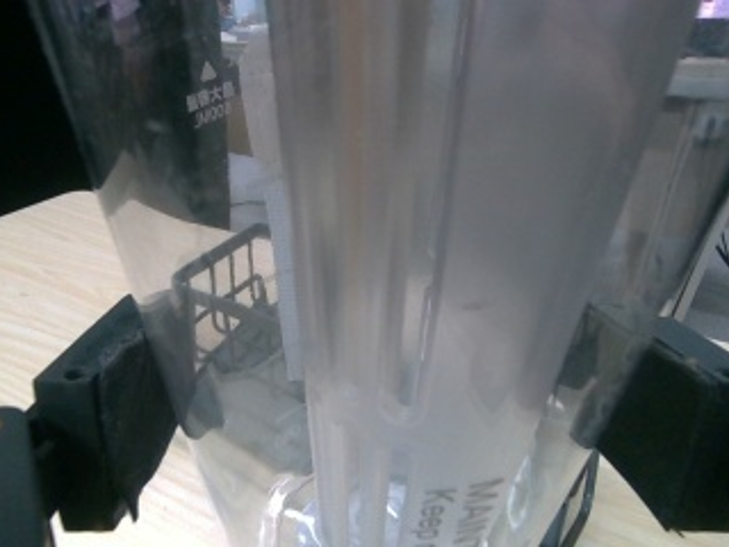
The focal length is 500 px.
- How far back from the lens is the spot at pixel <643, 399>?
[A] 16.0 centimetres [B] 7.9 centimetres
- B
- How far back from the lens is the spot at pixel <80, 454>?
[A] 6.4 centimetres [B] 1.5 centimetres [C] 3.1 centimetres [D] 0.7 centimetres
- A
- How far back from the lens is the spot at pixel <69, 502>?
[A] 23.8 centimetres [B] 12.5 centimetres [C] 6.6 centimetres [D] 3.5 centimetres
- C
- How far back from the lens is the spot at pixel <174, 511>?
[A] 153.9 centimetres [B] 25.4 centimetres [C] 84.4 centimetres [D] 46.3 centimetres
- B
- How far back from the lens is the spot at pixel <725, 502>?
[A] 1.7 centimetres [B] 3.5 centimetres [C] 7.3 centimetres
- C
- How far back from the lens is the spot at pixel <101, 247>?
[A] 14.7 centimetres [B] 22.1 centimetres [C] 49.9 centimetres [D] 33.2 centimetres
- C
